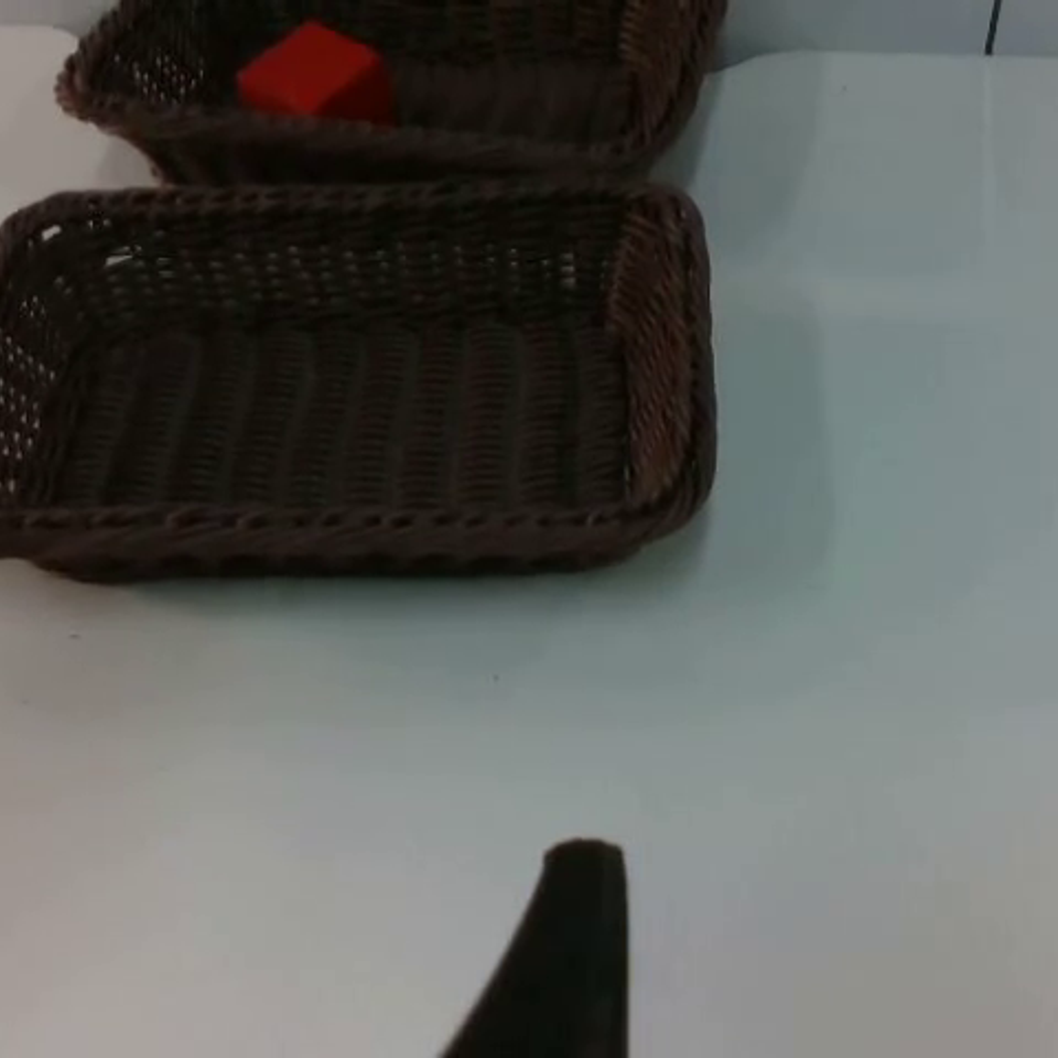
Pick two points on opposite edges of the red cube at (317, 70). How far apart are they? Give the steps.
Actual size: about 6.5 cm
Edge pixels: (246, 64), (389, 77)
Apparent size = sqrt((389 - 246)^2 + (77 - 64)^2) = 144 px
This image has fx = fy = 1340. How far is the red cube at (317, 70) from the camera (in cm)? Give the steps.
Depth = focal length * actual size / apparent size = 1340 * 6.5 / 144 = 60.5 cm
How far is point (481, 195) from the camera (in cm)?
55.3
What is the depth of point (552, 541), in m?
0.446
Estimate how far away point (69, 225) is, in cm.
56.7
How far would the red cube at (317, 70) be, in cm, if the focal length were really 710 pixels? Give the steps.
Depth = focal length * actual size / apparent size = 710 * 6.5 / 144 = 32.0 cm
